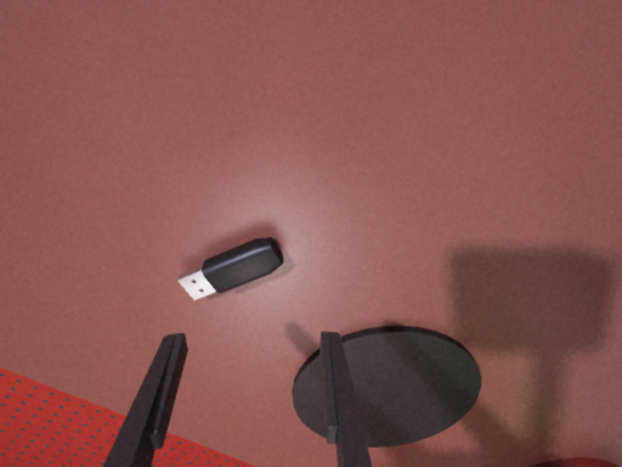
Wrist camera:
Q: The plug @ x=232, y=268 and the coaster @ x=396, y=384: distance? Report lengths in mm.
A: Somewhere around 110 millimeters.
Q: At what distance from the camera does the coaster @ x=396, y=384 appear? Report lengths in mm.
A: Looks like 212 millimeters.
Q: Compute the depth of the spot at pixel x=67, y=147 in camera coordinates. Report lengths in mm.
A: About 141 millimeters.
